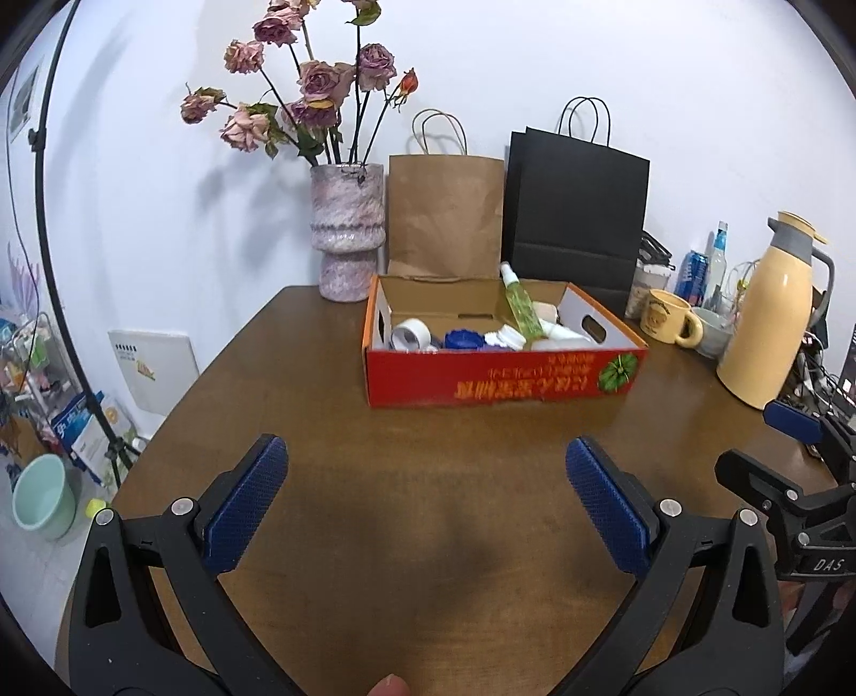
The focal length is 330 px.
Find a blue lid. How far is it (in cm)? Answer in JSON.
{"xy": [461, 339], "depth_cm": 42.1}
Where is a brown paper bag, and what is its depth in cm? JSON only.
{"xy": [444, 199], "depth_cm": 52.6}
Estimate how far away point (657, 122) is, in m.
0.465
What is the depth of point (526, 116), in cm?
49.4
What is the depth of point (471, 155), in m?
0.494
